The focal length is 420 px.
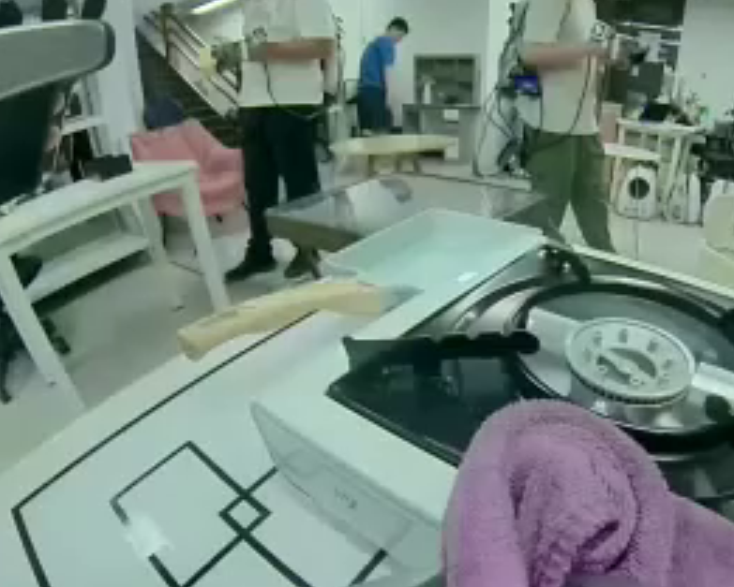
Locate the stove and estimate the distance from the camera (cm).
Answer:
[642,369], 17.5 cm

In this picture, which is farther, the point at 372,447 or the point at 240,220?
the point at 240,220

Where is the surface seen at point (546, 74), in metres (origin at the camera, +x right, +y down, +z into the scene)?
(0.696, -0.952, 1.605)

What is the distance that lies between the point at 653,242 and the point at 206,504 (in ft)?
10.548

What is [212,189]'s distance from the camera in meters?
3.350

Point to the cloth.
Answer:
(532, 529)

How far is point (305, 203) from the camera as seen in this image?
133.6 centimetres

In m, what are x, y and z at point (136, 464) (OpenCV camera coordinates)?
(-0.167, 0.112, 0.282)

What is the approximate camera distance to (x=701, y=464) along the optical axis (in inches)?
5.06

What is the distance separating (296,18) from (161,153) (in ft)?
5.694

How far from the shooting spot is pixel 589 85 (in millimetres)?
1566

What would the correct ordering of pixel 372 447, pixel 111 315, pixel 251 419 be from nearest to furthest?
pixel 372 447 < pixel 251 419 < pixel 111 315

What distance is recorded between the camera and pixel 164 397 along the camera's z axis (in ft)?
1.141

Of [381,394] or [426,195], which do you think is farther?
[426,195]

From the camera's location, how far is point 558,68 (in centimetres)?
156.1

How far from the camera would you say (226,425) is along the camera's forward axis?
0.308 m

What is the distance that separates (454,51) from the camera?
4937 millimetres

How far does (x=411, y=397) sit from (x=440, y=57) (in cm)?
581.1

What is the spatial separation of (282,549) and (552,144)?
1.904 meters
